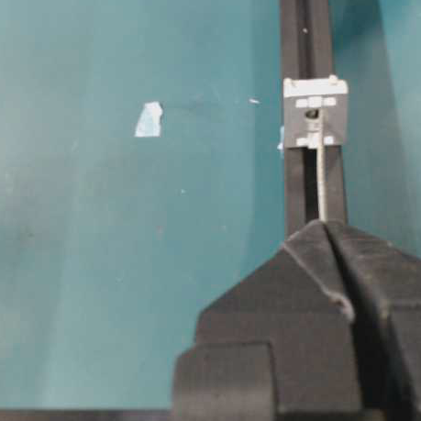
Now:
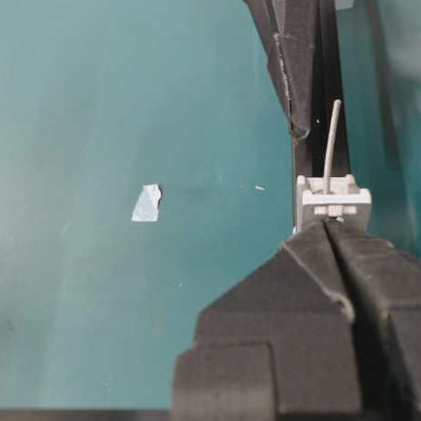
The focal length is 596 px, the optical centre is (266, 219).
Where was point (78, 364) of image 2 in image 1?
[92, 266]
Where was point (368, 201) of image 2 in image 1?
[346, 91]
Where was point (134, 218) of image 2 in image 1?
[137, 134]
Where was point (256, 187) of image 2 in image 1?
[250, 100]
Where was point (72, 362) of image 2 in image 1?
[86, 264]
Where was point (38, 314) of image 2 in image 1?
[54, 223]
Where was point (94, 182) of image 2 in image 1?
[97, 103]
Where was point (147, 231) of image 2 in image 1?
[149, 148]
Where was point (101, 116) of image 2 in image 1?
[101, 41]
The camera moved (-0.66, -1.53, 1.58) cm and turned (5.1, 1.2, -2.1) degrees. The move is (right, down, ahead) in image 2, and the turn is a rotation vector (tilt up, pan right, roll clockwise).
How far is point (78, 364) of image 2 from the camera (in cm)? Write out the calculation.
Same point in image 1: (92, 266)
Lens distortion: small
With the camera's turn undone = (92, 266) rotated by (-5.1, -1.2, 2.1) degrees = (74, 314)
Disparity in y = 314 − 364 = -50 px
Pixels from centre = 314 − 219 = 95 px
Depth = (focal length × move down − pixels from centre × move ahead) / disparity = (596 × (-1.53) − 95 × 1.58) / (-50) = (-911.88 − 150.1) / (-50) = -1061.98 / (-50) = 21.2 cm
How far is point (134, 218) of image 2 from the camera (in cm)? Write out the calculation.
Same point in image 1: (137, 134)
Lens distortion: small
With the camera's turn undone = (137, 134) rotated by (-5.1, -1.2, 2.1) degrees = (127, 182)
Disparity in y = 182 − 218 = -36 px
Pixels from centre = 182 − 219 = -37 px
Depth = (focal length × move down − pixels from centre × move ahead) / disparity = (596 × (-1.53) − (-37) × 1.58) / (-36) = (-911.88 − (-58.46)) / (-36) = -853.42 / (-36) = 23.7 cm
